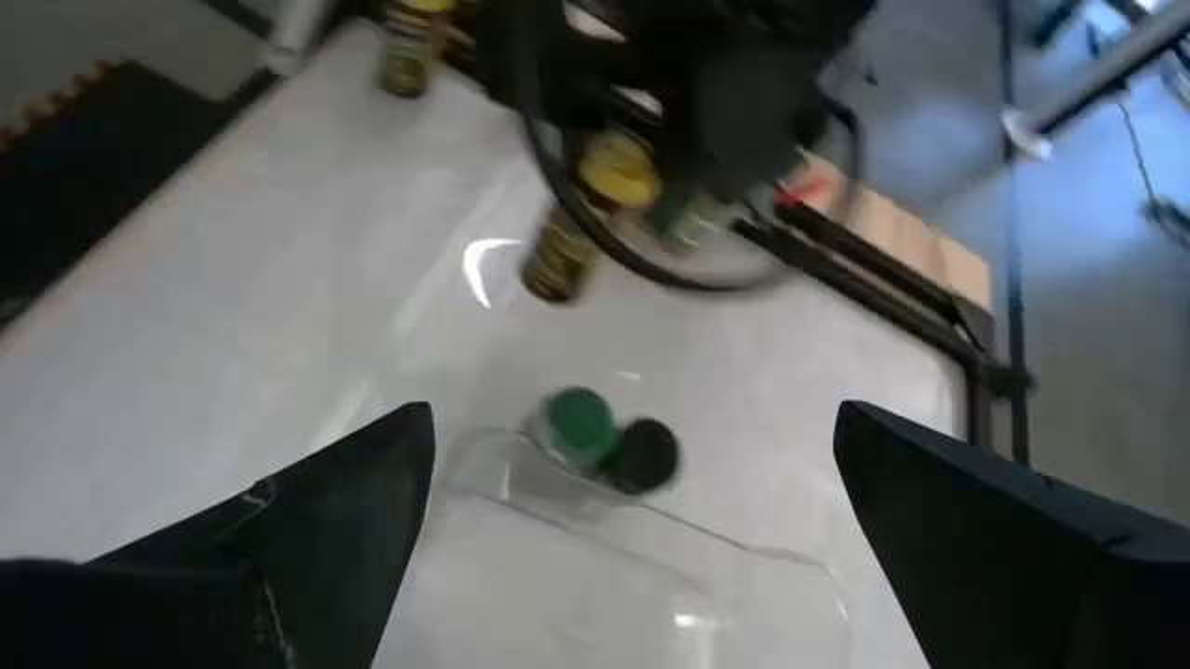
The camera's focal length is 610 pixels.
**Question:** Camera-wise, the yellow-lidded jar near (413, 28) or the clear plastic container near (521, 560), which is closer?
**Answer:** the clear plastic container

